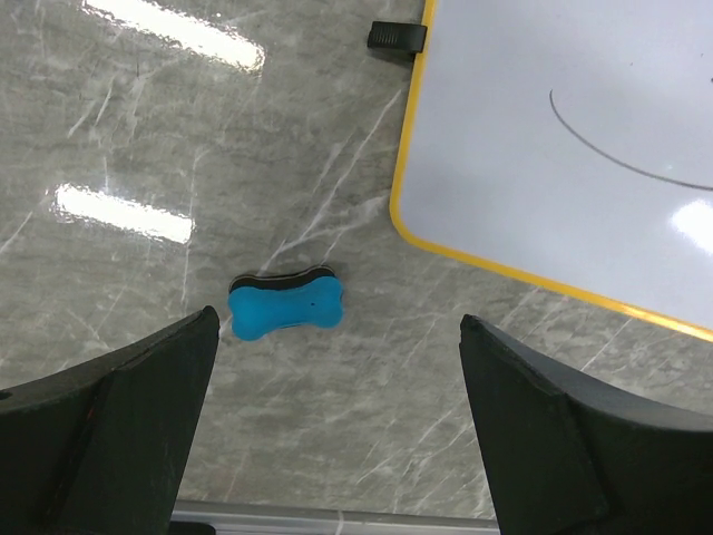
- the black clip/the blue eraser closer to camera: the black clip
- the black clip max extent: 31 millimetres
